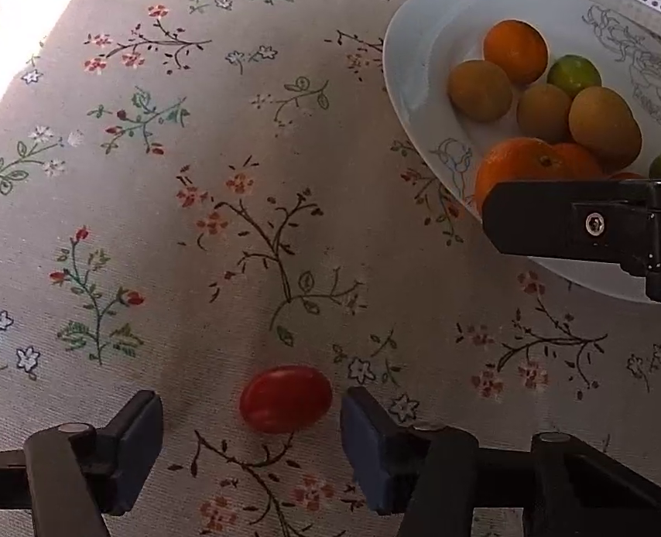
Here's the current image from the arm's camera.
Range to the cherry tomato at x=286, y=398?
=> From the viewpoint of this photo, the cherry tomato at x=286, y=398 is 0.162 m away.
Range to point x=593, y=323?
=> From the viewpoint of this photo, point x=593, y=323 is 0.205 m away.
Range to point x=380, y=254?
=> From the viewpoint of this photo, point x=380, y=254 is 0.209 m away.
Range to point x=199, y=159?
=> From the viewpoint of this photo, point x=199, y=159 is 0.222 m away.
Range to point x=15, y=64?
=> From the viewpoint of this photo, point x=15, y=64 is 0.237 m away.
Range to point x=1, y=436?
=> From the viewpoint of this photo, point x=1, y=436 is 0.154 m away.
